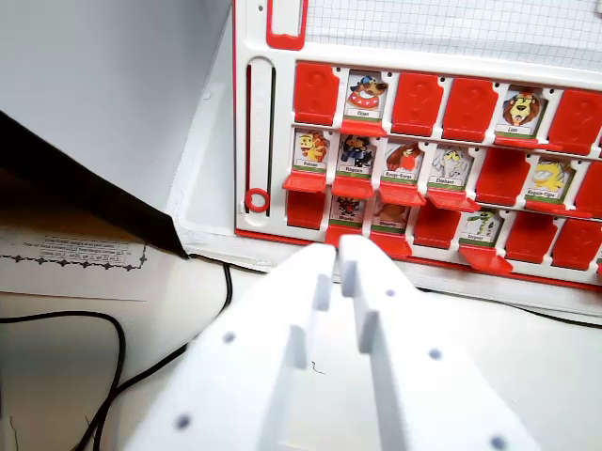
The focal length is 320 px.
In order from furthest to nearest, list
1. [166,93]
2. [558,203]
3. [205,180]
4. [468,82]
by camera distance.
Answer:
[205,180], [166,93], [558,203], [468,82]

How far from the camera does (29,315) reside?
0.859 ft

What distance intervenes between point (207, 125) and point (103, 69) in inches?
5.02

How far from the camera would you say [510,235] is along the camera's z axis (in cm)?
23.1

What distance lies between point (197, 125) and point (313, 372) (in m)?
0.242

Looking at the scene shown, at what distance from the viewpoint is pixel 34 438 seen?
0.226m

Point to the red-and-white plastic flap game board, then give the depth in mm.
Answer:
[246,141], 234 mm

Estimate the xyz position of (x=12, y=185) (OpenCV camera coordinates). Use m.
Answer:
(-0.273, -0.026, 0.307)

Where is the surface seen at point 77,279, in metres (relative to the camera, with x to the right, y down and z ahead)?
(-0.187, 0.055, 0.272)

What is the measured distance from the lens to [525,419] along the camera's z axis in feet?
0.734

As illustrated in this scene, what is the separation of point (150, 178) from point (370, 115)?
0.174 meters

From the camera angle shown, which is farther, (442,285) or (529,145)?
(442,285)

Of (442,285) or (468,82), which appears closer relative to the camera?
(468,82)

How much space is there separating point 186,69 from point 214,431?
11.99 inches

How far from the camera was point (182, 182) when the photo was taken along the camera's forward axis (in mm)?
293

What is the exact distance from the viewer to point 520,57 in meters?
0.191

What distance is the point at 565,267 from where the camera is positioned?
0.233 metres

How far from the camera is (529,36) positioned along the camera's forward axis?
7.34 inches
